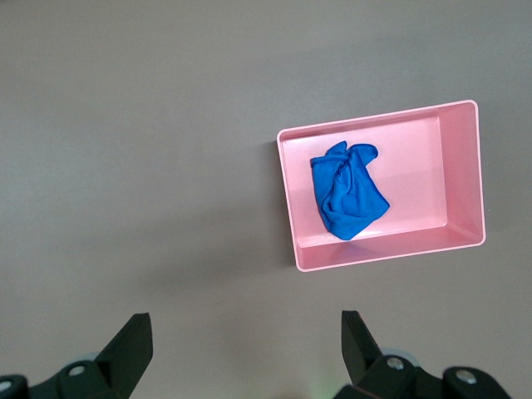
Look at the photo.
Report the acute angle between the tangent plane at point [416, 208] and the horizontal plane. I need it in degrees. 0
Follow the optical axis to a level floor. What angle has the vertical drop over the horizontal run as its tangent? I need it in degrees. 81
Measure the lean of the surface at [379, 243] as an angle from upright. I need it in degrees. 5
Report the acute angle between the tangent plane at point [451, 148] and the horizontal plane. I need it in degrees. 84
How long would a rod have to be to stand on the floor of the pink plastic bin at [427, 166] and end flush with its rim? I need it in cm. 9.3
